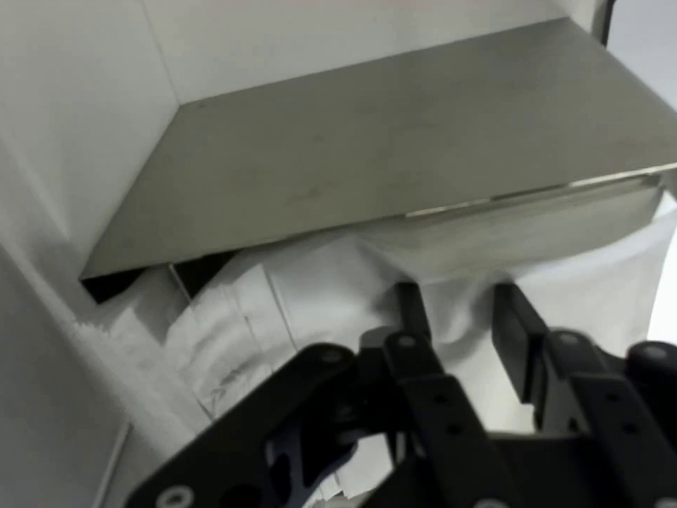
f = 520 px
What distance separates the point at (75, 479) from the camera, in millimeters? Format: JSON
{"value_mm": 168}
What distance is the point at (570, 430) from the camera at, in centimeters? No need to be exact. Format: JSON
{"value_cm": 10}
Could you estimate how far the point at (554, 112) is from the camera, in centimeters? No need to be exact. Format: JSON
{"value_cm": 15}
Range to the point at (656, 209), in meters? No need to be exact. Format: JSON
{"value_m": 0.13}
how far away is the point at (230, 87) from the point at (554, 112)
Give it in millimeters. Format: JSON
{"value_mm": 135}
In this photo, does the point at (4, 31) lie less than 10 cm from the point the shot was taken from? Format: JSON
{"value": false}
